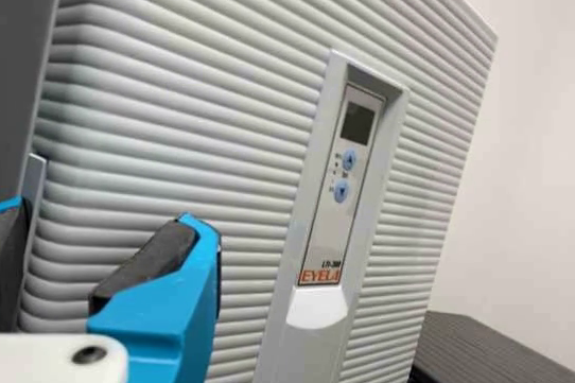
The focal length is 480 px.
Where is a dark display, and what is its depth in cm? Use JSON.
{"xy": [358, 122], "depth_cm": 27.4}
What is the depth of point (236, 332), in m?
0.242
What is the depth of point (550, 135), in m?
0.791
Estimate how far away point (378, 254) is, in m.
0.315
